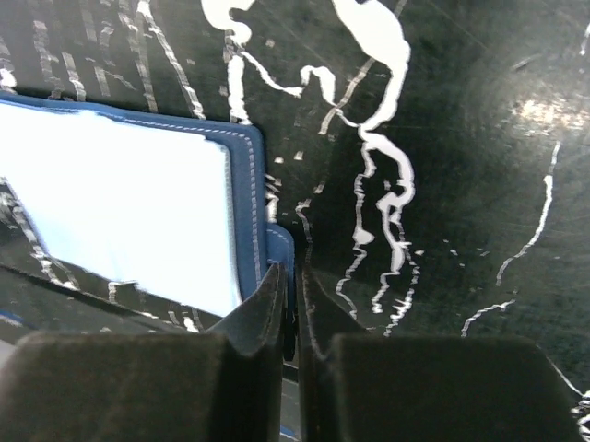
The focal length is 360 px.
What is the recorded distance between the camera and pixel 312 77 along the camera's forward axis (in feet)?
0.373

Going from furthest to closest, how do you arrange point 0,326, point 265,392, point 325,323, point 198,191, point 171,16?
1. point 0,326
2. point 198,191
3. point 171,16
4. point 325,323
5. point 265,392

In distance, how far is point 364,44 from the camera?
0.339 ft

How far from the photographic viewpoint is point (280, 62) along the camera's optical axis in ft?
0.375

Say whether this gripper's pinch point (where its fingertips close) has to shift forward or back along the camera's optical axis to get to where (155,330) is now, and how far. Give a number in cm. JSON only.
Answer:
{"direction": "forward", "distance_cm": 9.0}

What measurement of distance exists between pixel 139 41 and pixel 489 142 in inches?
4.82

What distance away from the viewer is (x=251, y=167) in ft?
0.445

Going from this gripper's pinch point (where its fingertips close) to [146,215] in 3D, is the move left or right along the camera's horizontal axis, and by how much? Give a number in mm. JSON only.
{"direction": "left", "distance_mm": 67}

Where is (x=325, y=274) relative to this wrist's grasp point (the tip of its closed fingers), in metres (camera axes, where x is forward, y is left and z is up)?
(0.009, -0.015, -0.002)

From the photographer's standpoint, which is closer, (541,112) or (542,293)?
(541,112)

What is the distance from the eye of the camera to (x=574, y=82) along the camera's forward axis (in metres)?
0.091

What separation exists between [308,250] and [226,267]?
40 millimetres

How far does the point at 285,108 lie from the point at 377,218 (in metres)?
0.051

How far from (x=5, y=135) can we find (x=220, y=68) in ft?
0.416

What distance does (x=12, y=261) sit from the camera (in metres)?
0.265

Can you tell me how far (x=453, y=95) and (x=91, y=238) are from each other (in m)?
0.187

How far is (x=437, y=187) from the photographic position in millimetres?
119

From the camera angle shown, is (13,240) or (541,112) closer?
(541,112)

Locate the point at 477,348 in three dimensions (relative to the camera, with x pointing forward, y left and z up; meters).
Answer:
(0.033, -0.017, -0.011)

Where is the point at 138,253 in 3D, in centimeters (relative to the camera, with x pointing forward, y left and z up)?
(18.5, 8.1, -1.5)

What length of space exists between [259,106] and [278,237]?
54 mm

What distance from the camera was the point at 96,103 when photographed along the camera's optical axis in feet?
0.492

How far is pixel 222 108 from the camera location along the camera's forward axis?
5.16 inches

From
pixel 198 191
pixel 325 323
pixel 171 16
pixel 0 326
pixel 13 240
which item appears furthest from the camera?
pixel 0 326

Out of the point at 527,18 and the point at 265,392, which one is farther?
the point at 527,18

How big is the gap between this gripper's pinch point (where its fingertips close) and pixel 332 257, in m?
0.018

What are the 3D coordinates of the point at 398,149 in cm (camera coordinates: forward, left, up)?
(11.7, -3.3, 2.4)
